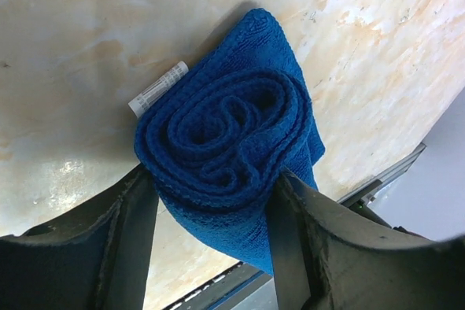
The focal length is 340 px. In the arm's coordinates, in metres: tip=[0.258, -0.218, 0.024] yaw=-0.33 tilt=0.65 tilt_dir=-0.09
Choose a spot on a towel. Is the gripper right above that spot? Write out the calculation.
Towel: pixel (227, 129)
Spot straight below the gripper: (209, 165)
Gap right in the image ≈ 0.002 m
Gap up in the image ≈ 0.027 m
Image right, in the arm's axes = (cos(yaw), sin(yaw)) = (cos(-0.33), sin(-0.33)) = (0.946, -0.324)
Image up, in the arm's axes = (-sin(yaw), cos(yaw)) = (0.324, 0.946)
Move = gap right × image right + gap up × image up = 0.002 × (0.946, -0.324) + 0.027 × (0.324, 0.946) = (0.011, 0.025) m
Goal = tip + move = (0.258, -0.218) + (0.011, 0.025) = (0.269, -0.193) m
Distance to move = √(0.011² + 0.025²) = 0.027 m
Lined up (within 0.02 m)? 0.027 ≥ 0.02, so no
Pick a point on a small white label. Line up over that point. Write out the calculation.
Small white label: pixel (146, 97)
Spot straight below the gripper: (209, 165)
Gap right in the image ≈ -0.017 m
Gap up in the image ≈ 0.035 m
Image right, in the arm's axes = (cos(yaw), sin(yaw)) = (cos(-0.33), sin(-0.33)) = (0.946, -0.324)
Image up, in the arm's axes = (-sin(yaw), cos(yaw)) = (0.324, 0.946)
Move = gap right × image right + gap up × image up = -0.017 × (0.946, -0.324) + 0.035 × (0.324, 0.946) = (-0.005, 0.039) m
Goal = tip + move = (0.258, -0.218) + (-0.005, 0.039) = (0.253, -0.179) m
Distance to move = √((-0.005)² + 0.039²) = 0.039 m
Lined up already (within 0.02 m)? 0.039 ≥ 0.02, so no
